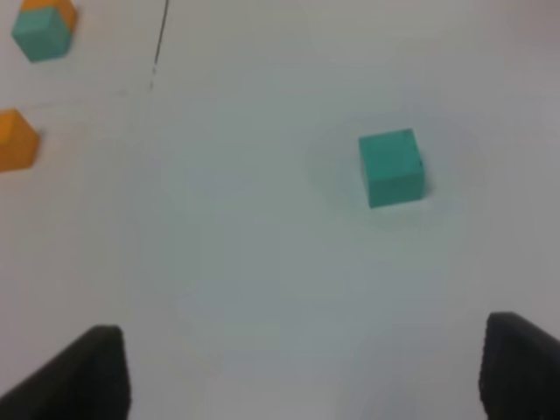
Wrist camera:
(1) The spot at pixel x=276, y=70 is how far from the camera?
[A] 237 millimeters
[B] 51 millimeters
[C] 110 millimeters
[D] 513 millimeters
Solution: D
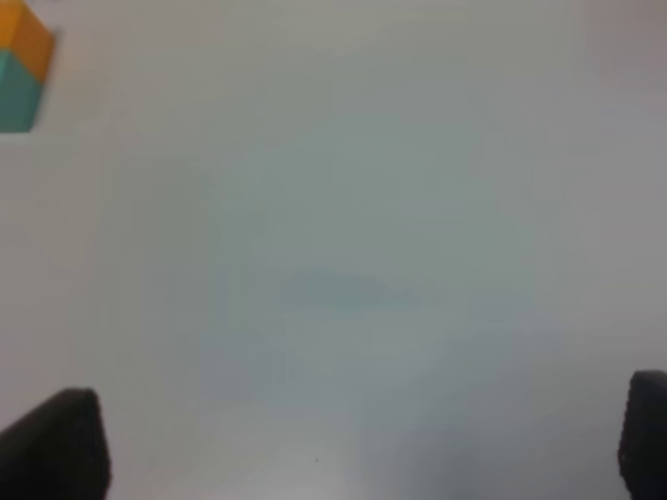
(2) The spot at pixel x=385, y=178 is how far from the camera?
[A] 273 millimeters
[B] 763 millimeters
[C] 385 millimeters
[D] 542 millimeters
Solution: C
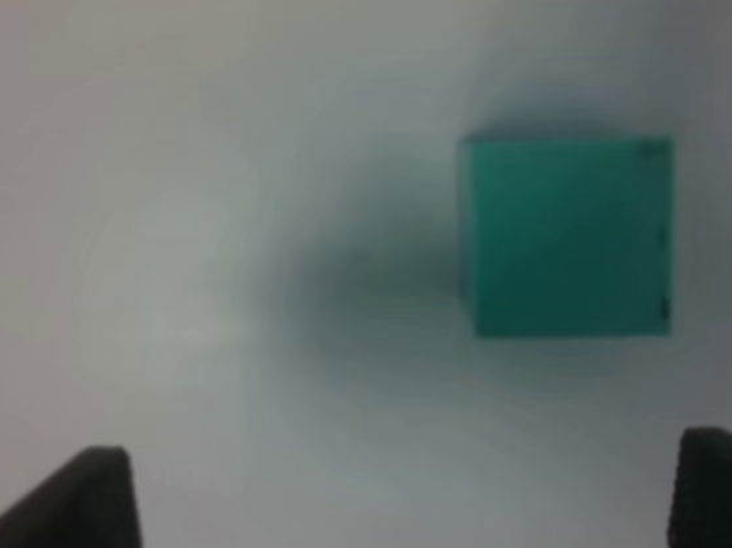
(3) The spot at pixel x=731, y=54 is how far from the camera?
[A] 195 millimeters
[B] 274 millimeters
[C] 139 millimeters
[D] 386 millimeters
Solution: A
